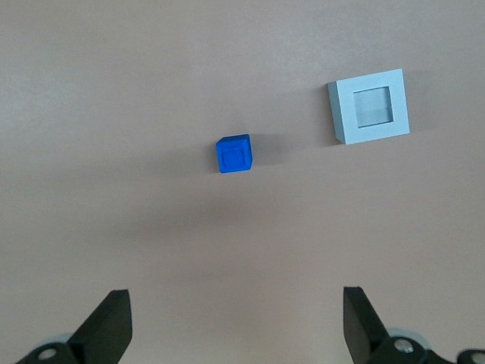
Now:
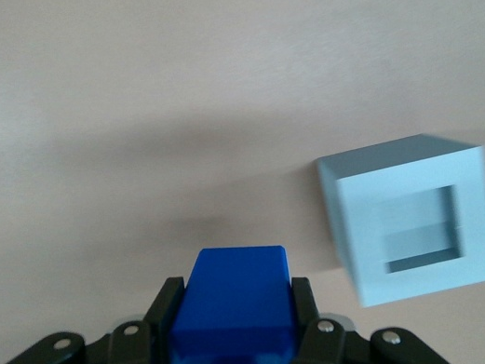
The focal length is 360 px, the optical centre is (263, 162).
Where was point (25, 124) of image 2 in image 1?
[177, 58]
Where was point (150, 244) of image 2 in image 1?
[235, 126]
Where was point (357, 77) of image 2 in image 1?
[350, 40]
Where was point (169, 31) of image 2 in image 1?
[255, 13]
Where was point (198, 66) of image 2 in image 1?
[268, 31]
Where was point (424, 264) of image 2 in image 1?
[375, 125]
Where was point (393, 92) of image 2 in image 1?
[368, 49]
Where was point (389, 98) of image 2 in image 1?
[366, 52]
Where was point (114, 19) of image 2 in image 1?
[227, 5]
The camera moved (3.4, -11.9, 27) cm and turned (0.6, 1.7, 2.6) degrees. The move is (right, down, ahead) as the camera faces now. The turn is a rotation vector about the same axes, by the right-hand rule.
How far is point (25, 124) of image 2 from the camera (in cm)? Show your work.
Same point in image 1: (177, 58)
Lens distortion: small
Without the rotation = (177, 58) rotated by (-0.6, -1.7, -2.6) degrees = (161, 66)
Shift in x = 161 - 25 = 136 px
Pixels from centre = 161 - 263 = -102 px
Depth = (focal length * move right - pixels from centre * move ahead) / shift = (360 * 3.4 - (-102) * 27) / 136 = (1224 - (-2754)) / 136 = 3978 / 136 = 29.2 cm
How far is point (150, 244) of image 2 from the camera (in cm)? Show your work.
Same point in image 1: (235, 126)
Lens distortion: small
Without the rotation = (235, 126) rotated by (-0.6, -1.7, -2.6) degrees = (223, 131)
Shift in y = 131 - 244 = -113 px
Pixels from centre = 131 - 162 = -31 px
Depth = (focal length * move down - pixels from centre * move ahead) / shift = (360 * (-11.9) - (-31) * 27) / (-113) = (-4284 - (-837)) / (-113) = -3447 / (-113) = 30.5 cm
